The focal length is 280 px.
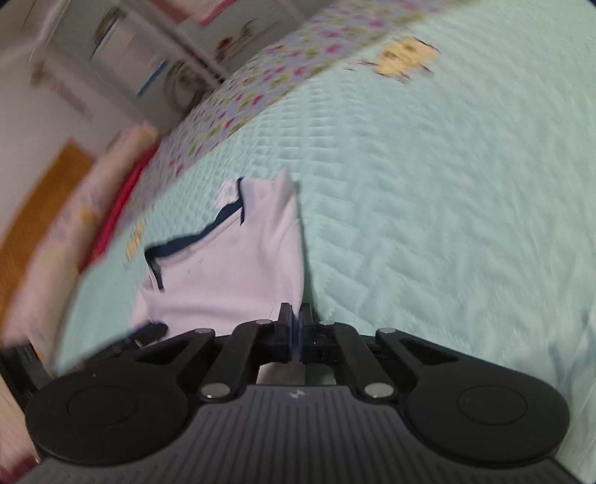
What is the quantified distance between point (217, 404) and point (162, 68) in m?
2.325

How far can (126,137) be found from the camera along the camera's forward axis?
1150mm

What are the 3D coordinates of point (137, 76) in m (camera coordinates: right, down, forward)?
(-1.291, -1.334, 1.629)

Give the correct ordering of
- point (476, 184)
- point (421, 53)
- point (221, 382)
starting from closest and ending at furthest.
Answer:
point (221, 382) < point (476, 184) < point (421, 53)

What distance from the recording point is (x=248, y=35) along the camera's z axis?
149.1 cm

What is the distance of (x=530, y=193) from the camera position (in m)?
0.102

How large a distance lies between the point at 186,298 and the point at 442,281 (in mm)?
200

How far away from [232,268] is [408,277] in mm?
135

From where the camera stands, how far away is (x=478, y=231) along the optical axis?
115 millimetres

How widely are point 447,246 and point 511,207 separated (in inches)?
1.60

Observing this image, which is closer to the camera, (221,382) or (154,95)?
(221,382)

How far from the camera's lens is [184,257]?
0.302 m

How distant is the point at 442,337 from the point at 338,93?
28.1cm

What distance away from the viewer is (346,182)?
197mm

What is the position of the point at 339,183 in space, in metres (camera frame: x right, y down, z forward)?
(0.030, -0.045, 0.201)

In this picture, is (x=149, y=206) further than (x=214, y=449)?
Yes

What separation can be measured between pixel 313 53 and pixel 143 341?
0.562m

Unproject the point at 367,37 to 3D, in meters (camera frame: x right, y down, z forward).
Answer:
(0.111, -0.339, 0.354)

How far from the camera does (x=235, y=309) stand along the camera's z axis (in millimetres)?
179

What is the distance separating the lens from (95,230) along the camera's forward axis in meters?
0.895

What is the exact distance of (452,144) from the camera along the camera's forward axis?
15.0 centimetres

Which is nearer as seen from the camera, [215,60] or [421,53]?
[421,53]

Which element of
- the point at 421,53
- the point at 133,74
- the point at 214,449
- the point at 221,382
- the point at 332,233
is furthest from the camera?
the point at 133,74
